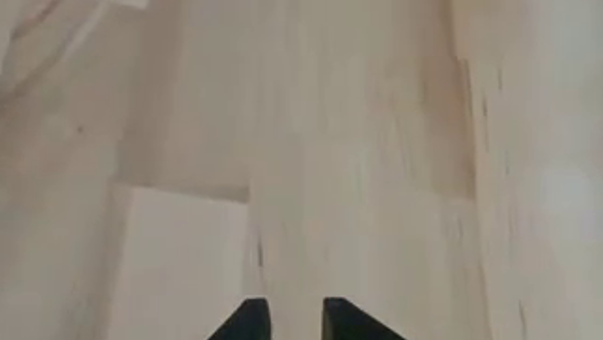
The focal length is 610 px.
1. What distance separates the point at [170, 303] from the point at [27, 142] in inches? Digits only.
2.9
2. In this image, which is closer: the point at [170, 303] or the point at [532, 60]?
point at [170, 303]
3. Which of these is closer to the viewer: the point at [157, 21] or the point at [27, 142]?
point at [27, 142]
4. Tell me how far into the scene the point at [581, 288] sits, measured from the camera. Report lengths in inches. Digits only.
9.6
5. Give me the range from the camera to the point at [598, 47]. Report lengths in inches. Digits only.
12.6
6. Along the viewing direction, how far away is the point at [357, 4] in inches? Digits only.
11.0
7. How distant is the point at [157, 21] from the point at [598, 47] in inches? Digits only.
8.6
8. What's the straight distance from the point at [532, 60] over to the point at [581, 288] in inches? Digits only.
4.4
